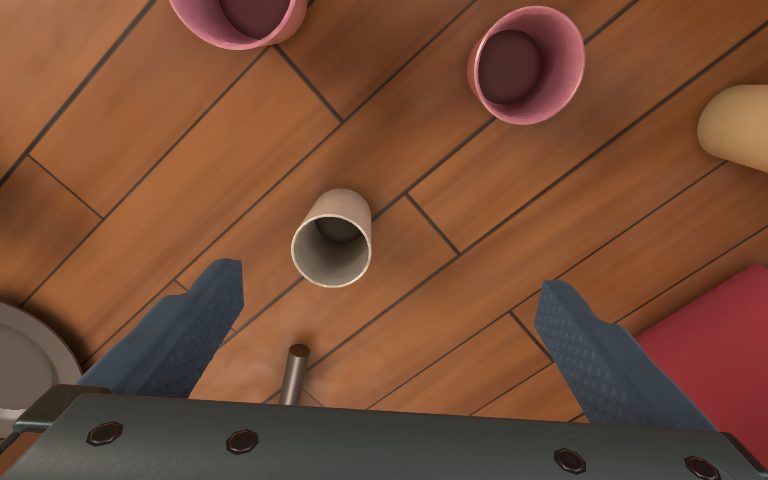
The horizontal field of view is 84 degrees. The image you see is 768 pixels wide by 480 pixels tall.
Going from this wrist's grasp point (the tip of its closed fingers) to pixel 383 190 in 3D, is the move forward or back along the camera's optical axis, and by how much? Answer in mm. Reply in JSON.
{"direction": "forward", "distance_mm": 123}

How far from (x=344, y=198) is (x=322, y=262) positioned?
42mm

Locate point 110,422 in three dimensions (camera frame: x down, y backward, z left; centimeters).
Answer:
(2.9, -6.7, 4.3)

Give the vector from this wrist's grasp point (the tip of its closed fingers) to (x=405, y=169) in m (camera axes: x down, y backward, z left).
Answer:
(-0.066, -0.117, -0.011)

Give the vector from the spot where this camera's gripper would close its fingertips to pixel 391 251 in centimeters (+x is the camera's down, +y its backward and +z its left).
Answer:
(-1.2, -13.9, -0.2)

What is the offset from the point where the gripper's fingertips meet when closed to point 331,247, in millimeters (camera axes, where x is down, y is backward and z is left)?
(-15, -126, 38)

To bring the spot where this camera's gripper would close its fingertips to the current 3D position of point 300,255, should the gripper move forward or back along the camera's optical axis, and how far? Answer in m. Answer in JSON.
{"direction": "forward", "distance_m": 0.085}

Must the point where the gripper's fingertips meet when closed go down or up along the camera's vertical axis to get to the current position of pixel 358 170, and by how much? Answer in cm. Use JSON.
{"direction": "up", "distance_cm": 6.5}

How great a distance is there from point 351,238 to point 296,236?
68 millimetres

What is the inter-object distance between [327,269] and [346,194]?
0.161 ft

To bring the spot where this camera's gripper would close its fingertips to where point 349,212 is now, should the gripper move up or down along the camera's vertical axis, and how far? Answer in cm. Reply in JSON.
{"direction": "up", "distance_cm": 3.5}

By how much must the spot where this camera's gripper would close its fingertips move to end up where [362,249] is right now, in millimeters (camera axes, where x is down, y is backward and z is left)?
(-14, -108, 16)

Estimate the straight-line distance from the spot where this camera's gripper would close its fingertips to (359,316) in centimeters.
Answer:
16.4

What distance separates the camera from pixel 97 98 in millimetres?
264

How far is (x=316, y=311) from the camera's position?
12.58 inches

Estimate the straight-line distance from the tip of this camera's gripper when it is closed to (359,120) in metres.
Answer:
0.143

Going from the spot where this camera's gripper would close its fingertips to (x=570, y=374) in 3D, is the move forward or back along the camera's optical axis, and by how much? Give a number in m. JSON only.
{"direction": "back", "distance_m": 0.030}

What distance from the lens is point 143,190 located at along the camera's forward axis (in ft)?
0.938

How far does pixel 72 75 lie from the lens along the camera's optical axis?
260 millimetres

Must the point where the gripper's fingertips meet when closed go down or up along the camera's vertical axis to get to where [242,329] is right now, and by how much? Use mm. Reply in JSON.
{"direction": "down", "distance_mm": 48}
